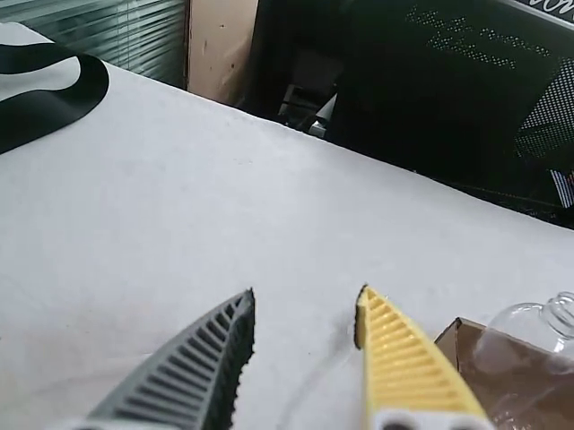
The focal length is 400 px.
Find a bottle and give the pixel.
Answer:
(536, 333)

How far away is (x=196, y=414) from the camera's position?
0.261 ft

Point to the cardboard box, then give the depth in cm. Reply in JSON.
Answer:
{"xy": [489, 383], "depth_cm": 26.2}

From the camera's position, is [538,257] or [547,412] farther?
[538,257]

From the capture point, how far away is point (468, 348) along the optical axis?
26.3 centimetres

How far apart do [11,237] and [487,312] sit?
35.7cm

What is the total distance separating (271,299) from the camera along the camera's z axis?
0.940 feet

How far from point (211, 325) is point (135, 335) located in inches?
6.50

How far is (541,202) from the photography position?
60.6cm

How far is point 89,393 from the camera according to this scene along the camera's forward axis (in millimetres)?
214

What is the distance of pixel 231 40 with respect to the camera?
1.177 m

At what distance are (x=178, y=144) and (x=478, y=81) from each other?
0.382m

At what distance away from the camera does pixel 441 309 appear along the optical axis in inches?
12.58

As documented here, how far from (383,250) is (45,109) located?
0.325 metres

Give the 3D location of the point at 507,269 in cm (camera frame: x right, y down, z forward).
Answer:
(20.2, 4.8, 37.5)

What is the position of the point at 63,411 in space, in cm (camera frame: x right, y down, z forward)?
(-11.4, 9.9, 20.5)

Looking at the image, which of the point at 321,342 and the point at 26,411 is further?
the point at 321,342

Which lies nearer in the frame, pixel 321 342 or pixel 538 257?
pixel 321 342

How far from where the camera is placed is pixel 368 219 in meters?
0.379
